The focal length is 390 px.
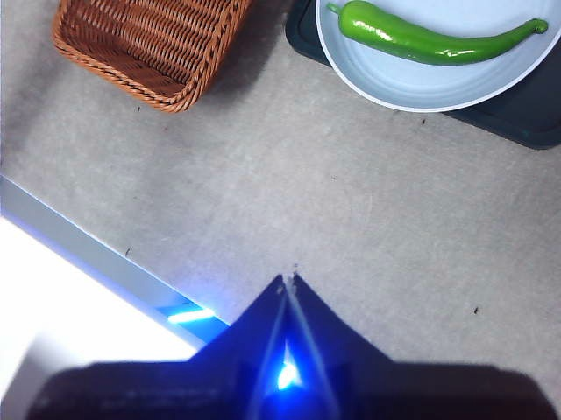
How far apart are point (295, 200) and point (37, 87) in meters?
0.363

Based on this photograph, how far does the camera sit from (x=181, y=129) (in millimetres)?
424

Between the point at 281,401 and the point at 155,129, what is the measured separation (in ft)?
1.159

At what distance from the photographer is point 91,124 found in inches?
18.09

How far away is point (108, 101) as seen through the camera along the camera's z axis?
1.491ft

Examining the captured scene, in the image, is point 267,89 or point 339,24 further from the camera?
point 267,89

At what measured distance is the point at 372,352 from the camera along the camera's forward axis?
82mm

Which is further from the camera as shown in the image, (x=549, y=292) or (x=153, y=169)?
(x=153, y=169)

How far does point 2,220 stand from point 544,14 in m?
0.607

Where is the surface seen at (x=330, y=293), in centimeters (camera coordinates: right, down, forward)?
(3.9, 7.9, 36.5)

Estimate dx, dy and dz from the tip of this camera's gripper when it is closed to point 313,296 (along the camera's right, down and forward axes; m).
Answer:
(0.007, -0.001, -0.022)

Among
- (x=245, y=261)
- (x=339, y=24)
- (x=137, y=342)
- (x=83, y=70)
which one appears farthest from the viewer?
(x=83, y=70)

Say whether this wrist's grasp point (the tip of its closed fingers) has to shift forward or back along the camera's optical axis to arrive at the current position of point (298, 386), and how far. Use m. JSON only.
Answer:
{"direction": "back", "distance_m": 0.026}

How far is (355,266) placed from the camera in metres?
0.360

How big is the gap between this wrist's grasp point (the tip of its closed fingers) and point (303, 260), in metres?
0.242

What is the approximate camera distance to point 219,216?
0.404 metres

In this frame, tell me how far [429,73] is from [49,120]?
0.431 m

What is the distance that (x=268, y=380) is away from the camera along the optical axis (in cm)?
8.9

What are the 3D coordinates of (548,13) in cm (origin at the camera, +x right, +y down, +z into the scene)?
(20.4, -15.3, 30.8)

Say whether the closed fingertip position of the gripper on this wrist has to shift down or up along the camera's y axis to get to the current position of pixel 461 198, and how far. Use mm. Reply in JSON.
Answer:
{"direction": "up", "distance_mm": 35}

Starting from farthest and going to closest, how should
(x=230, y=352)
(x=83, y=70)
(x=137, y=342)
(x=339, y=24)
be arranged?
(x=83, y=70) > (x=137, y=342) > (x=339, y=24) > (x=230, y=352)

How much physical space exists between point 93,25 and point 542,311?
50.3 cm

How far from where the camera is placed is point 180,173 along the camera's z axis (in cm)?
42.1

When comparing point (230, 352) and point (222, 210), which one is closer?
point (230, 352)

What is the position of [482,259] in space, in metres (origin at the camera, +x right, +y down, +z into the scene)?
(0.162, 0.042, 0.330)

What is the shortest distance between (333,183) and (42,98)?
377mm

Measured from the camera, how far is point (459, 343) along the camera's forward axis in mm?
331
